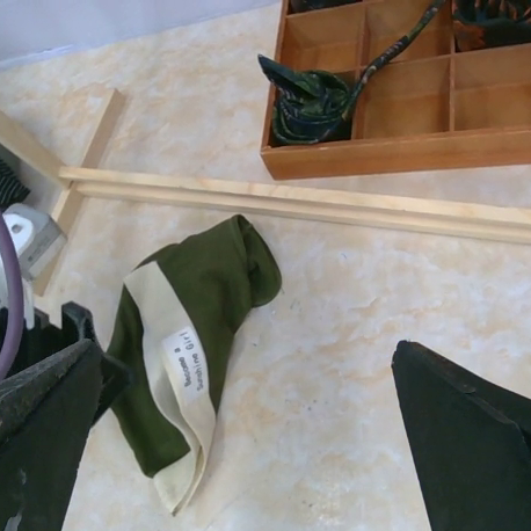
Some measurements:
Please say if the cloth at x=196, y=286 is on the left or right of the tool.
left
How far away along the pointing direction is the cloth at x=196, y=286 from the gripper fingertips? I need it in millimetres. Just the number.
208
